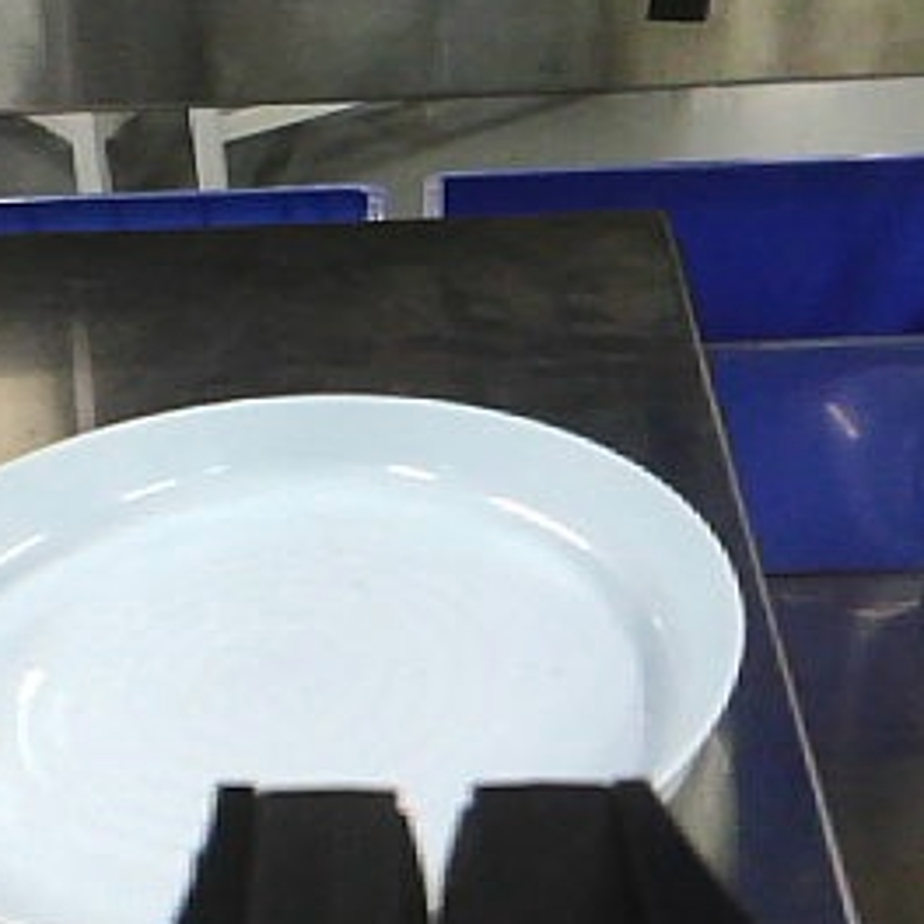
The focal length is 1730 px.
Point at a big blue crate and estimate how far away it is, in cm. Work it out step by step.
Location: (866, 411)
Edge pixels: (817, 161), (824, 567)
Apparent size = √((824 - 817)² + (567 - 161)²) = 406 px
Actual size ≈ 26.0 cm
Distance = focal length · actual size / apparent size = 1730 · 26.0 / 406 = 110.8 cm
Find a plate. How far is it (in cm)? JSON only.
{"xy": [414, 596], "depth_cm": 38.6}
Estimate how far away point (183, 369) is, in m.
0.497
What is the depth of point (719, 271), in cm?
113.7
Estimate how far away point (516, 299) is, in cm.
52.7
